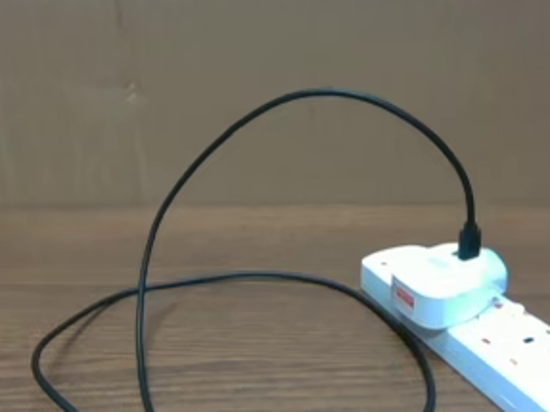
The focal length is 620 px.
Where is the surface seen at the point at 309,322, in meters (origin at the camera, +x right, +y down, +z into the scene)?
(0.024, 0.084, 0.446)

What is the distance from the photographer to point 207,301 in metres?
0.473

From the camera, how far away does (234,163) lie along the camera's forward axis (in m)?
0.629

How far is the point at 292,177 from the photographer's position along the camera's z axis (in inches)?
24.87

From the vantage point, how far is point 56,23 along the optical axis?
584 mm

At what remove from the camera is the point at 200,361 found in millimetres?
405

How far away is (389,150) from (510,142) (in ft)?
0.369

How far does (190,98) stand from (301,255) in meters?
0.193

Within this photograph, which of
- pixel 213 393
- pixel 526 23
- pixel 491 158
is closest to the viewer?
pixel 213 393

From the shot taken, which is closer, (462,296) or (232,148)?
(462,296)

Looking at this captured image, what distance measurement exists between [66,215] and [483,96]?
0.424m

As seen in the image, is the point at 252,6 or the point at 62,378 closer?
the point at 62,378

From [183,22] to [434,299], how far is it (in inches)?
13.81

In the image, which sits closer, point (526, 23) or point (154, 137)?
point (526, 23)

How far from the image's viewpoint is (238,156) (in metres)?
0.626

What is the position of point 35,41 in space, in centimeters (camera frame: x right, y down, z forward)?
(-23.1, -15.9, 59.1)

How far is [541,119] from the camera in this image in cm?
59.9

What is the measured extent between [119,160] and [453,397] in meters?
0.405

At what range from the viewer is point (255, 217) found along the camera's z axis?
61.2cm

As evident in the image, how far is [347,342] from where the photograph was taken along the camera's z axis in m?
0.423

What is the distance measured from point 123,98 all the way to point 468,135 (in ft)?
1.098

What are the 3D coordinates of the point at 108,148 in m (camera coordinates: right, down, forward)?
(-0.170, -0.058, 0.628)

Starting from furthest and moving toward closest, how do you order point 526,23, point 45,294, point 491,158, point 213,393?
point 491,158, point 526,23, point 45,294, point 213,393
